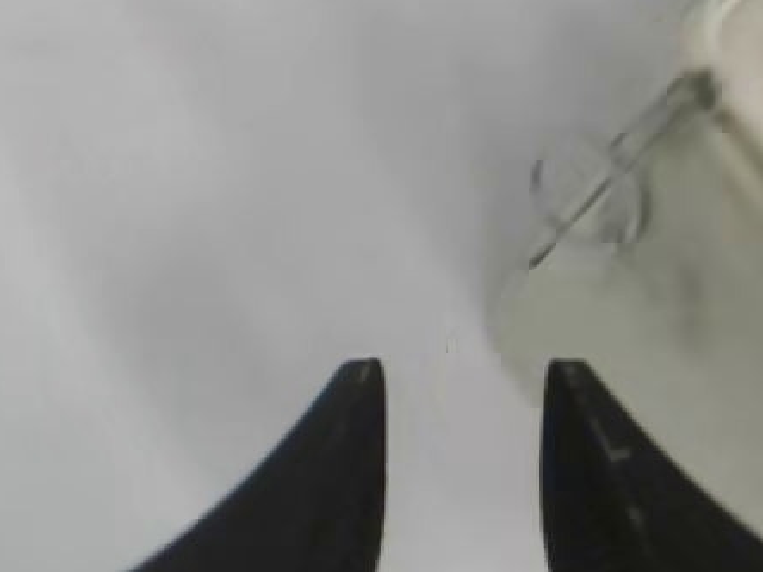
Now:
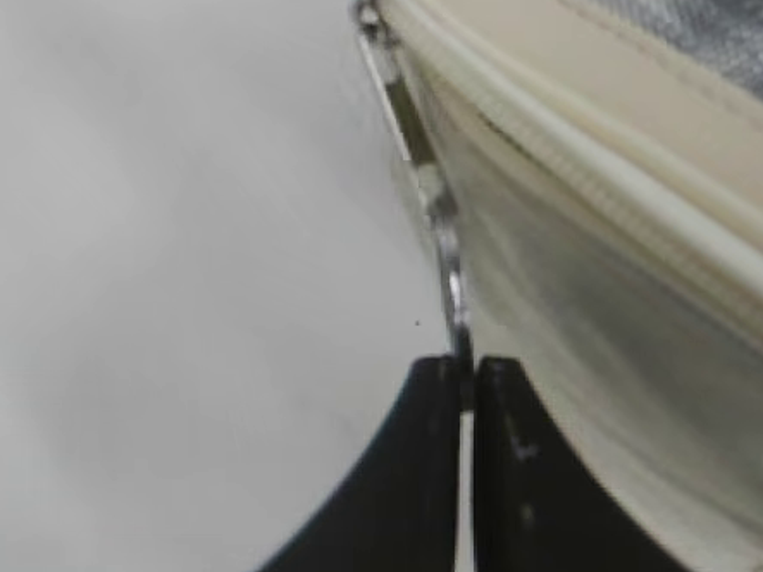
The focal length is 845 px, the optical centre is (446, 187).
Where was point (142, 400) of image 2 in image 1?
[167, 377]
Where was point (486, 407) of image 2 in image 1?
on the gripper
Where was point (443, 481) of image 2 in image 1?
on the gripper
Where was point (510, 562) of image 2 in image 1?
on the gripper
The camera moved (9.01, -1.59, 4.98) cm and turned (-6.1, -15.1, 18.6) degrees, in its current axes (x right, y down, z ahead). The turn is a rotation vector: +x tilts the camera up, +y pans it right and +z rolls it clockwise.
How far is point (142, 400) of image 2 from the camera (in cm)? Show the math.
Same point in image 1: (167, 377)
Lens distortion: small
Without the rotation = (167, 377) rotated by (6.1, 15.1, -18.6) degrees = (454, 319)
Shift in x = 454 − 142 = 312 px
Pixels from centre = 454 − 446 = 8 px
Depth = (focal length × move right − pixels from centre × move ahead) ÷ shift = (845 × 9.01 − 8 × 4.98) ÷ 312 = (7613.45 − 39.84) ÷ 312 = 7573.61 ÷ 312 = 24.3 cm
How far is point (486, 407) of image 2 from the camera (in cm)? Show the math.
Same point in image 1: it moves with the camera, so can't triangulate
Estimated depth ≈ 10.1 cm
